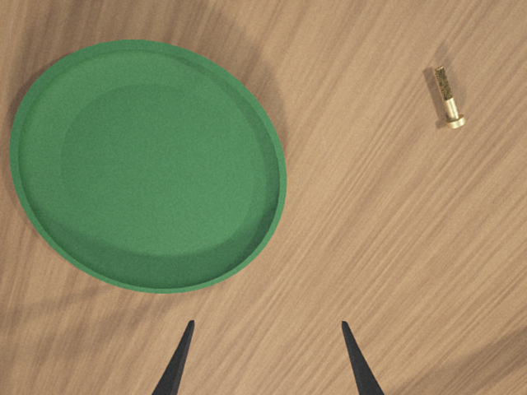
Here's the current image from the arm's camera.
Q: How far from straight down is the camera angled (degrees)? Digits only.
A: 23
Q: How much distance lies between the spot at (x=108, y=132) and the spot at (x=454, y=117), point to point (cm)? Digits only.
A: 20.4
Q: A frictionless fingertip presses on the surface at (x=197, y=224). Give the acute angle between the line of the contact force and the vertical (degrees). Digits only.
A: 0
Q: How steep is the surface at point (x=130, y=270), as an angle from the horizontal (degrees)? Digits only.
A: 26
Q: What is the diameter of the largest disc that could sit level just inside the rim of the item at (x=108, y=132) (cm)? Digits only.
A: 14.4
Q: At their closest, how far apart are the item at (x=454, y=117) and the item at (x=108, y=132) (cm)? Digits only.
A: 9.7
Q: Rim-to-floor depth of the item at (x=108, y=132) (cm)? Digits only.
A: 1.1
